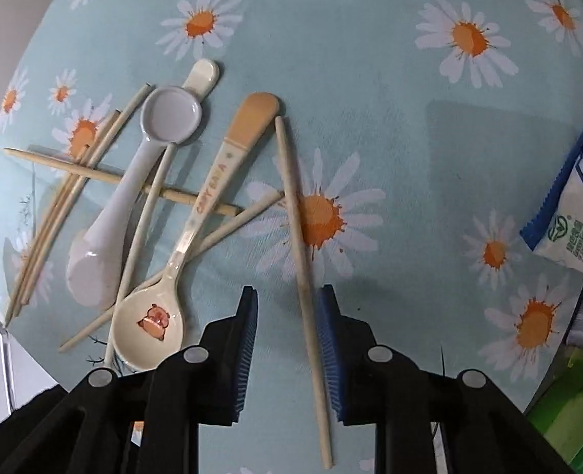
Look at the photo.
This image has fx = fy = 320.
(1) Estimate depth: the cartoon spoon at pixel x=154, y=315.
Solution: Approximately 15.7 centimeters.
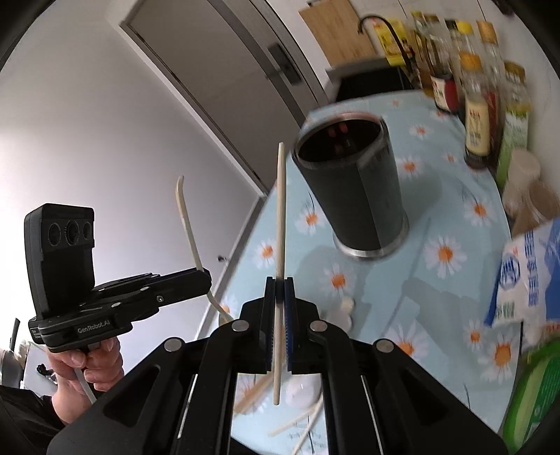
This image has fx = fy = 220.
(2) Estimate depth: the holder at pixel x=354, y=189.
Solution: Approximately 18.8 centimeters.
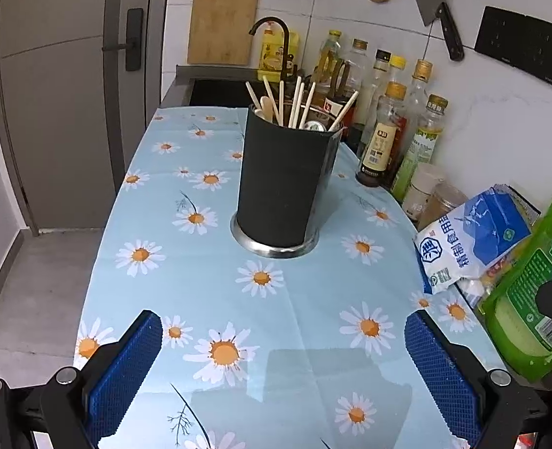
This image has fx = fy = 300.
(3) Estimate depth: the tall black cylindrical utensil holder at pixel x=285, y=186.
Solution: Approximately 31.8 centimeters.
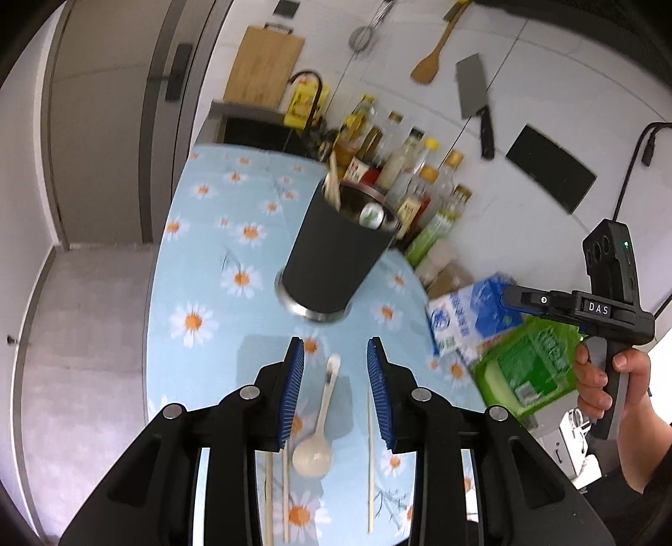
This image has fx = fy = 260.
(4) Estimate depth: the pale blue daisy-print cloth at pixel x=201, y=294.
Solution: Approximately 30.3 centimeters.
